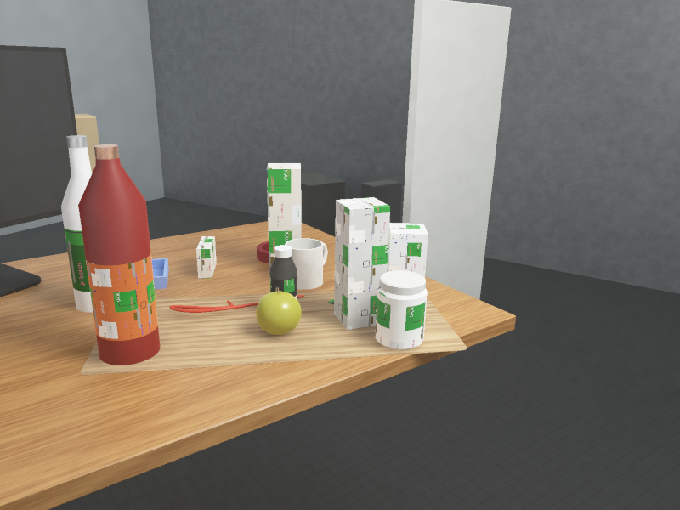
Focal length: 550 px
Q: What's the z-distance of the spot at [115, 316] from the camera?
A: 782 mm
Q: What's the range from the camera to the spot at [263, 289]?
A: 1090 mm
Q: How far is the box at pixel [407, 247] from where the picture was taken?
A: 1072 mm
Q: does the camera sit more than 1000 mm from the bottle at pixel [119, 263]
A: no
